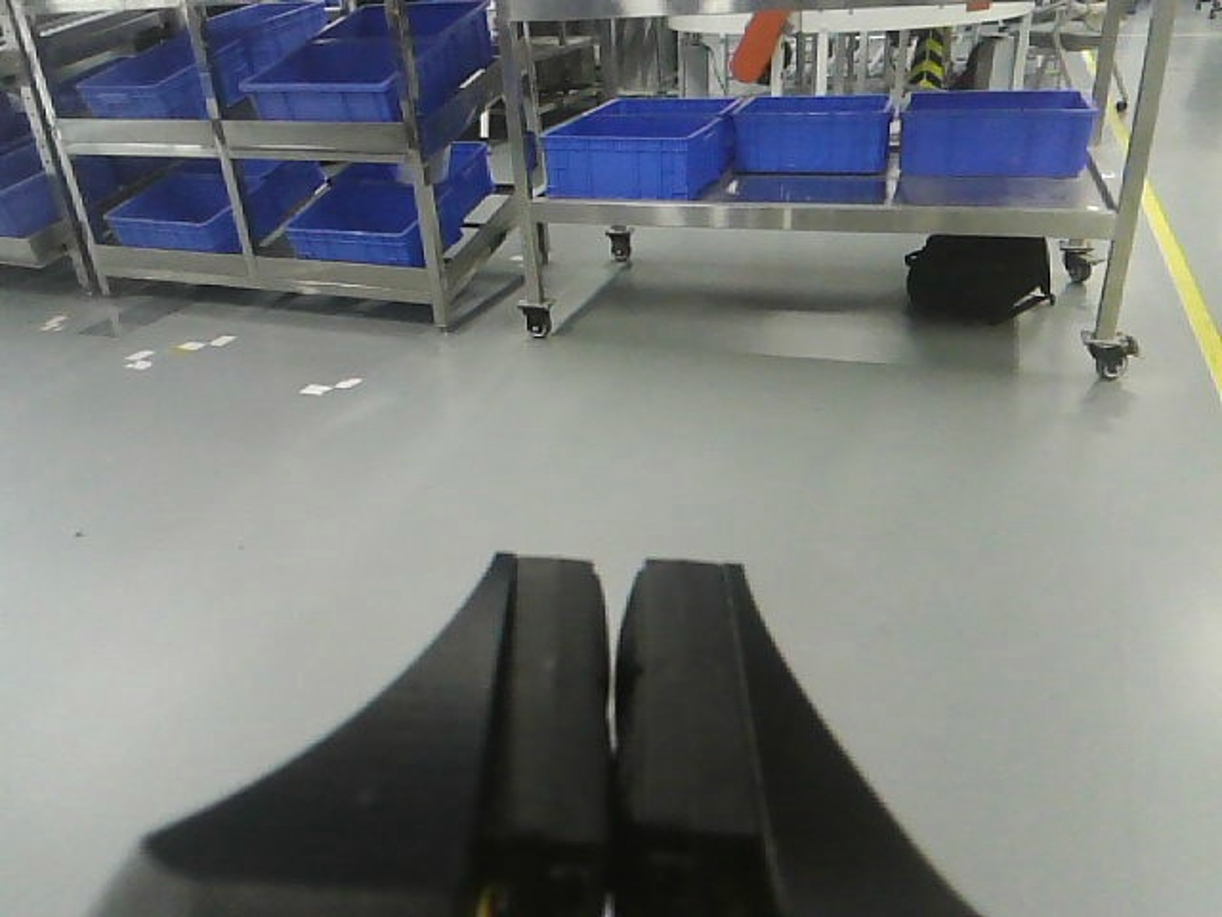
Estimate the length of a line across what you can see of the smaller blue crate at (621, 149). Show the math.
Real span: about 51.4 cm
Edges: (545, 149), (732, 149)
Span in the image = 732 - 545 = 187 px
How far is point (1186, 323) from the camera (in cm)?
238.1
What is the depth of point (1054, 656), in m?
1.376
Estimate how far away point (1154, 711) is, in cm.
127.3
